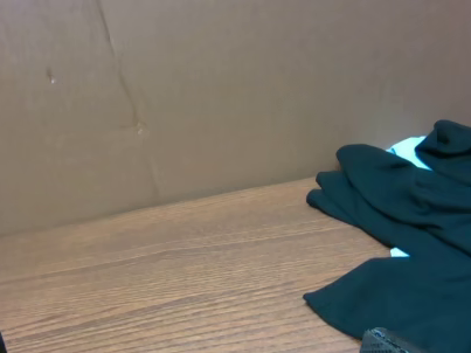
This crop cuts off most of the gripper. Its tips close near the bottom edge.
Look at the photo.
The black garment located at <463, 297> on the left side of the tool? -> No.
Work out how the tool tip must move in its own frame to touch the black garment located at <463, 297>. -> Right 8.9 in, down 4.7 in and forward 6.9 in.
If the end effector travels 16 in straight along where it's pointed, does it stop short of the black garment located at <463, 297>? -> No.
